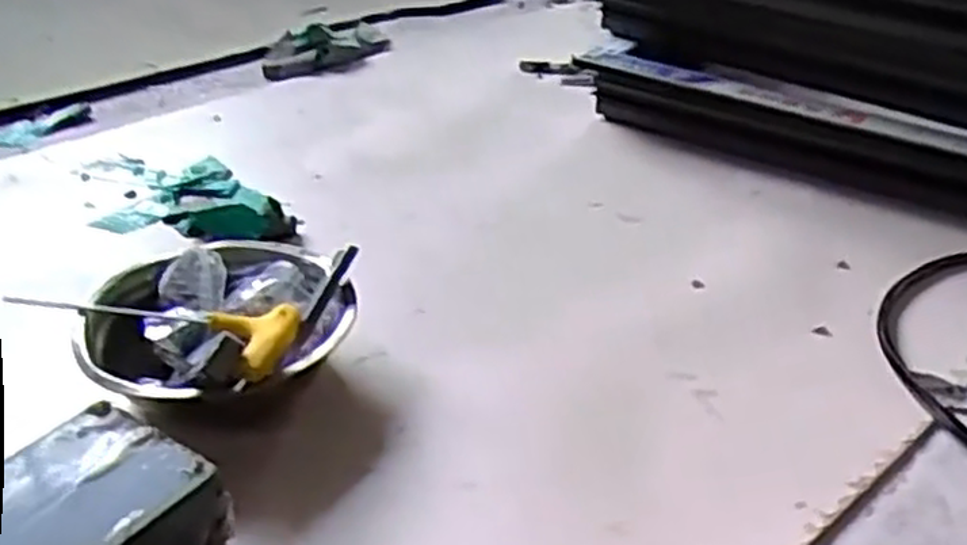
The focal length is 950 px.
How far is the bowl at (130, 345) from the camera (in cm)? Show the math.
Opposite edges: (80, 322), (354, 320)
True size ≈ 19.1 cm
Apparent size = √((354 − 80)² + (322 − 320)²) = 274 px
Distance from the camera = focal length × true size / apparent size = 950 × 19.1 / 274 = 66.2 cm
